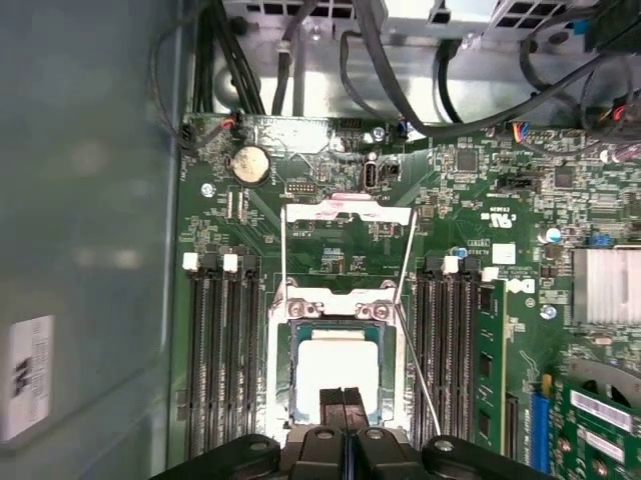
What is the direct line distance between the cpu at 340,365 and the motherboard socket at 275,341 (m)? 0.04 m.
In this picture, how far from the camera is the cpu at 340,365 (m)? 0.21 m.
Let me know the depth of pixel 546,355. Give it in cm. 22 cm.
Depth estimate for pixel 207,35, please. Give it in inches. 9 in.
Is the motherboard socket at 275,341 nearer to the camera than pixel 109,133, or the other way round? Pixel 109,133.
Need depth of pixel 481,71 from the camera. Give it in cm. 24 cm.
